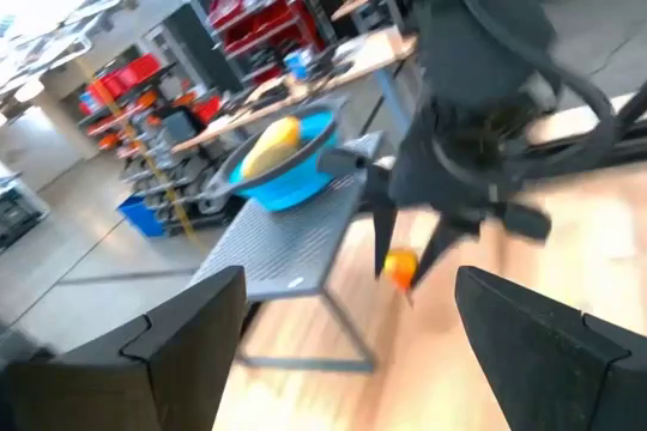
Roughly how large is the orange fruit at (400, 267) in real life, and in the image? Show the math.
Physical size ≈ 3.5 cm
Edge pixels: (395, 287), (405, 248)
Apparent size = √((405 - 395)² + (287 - 248)²) = 40 px
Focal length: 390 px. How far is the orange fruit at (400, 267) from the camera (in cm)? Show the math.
Distance = focal length × physical size / apparent size = 390 × 3.5 / 40 = 34.1 cm
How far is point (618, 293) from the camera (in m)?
0.391
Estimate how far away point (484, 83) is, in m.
0.204
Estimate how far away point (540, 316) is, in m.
0.073
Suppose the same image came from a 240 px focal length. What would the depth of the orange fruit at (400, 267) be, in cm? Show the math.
Distance = focal length × physical size / apparent size = 240 × 3.5 / 40 = 21.0 cm
